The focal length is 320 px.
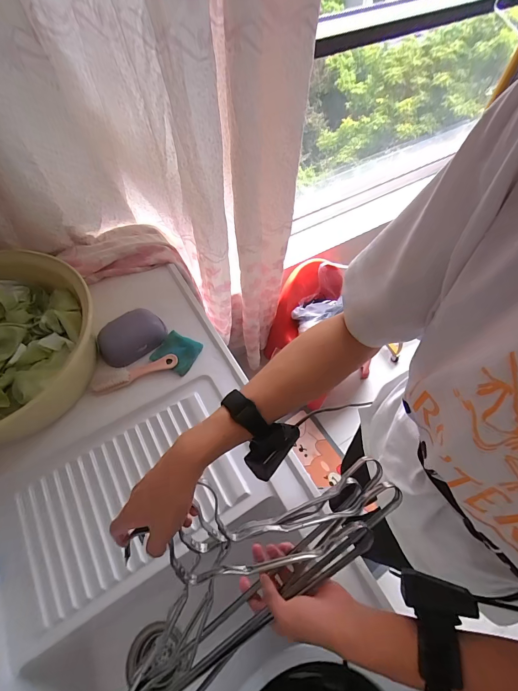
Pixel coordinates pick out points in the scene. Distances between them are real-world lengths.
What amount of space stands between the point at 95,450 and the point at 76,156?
534 mm

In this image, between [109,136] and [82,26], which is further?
[109,136]

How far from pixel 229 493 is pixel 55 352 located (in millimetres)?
376

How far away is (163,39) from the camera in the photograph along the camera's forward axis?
0.472 metres

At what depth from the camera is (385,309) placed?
336 millimetres

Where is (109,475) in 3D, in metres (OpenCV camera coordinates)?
(-0.259, 0.225, 0.550)

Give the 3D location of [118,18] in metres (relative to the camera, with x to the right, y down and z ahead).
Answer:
(-0.213, -0.494, 0.482)

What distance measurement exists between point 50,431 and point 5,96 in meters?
0.527

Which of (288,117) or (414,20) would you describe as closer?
(288,117)

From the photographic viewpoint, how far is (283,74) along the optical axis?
583 millimetres

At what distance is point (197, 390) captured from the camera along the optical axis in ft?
2.018

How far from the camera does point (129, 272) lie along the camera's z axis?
2.479 ft

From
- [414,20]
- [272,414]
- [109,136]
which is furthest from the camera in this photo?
[414,20]

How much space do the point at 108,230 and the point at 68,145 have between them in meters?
0.237

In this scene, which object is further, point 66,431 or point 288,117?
point 288,117

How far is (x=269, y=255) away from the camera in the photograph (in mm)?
989

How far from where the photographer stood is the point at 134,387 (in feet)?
1.993

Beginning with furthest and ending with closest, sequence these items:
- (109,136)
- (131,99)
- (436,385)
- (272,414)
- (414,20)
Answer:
(414,20) → (109,136) → (131,99) → (272,414) → (436,385)

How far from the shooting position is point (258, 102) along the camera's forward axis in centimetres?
59.7

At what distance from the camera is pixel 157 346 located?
64.3cm

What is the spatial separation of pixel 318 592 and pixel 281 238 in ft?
2.748

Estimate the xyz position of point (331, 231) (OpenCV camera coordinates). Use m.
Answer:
(0.341, -0.533, 1.490)

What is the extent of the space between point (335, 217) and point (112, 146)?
1.007 metres
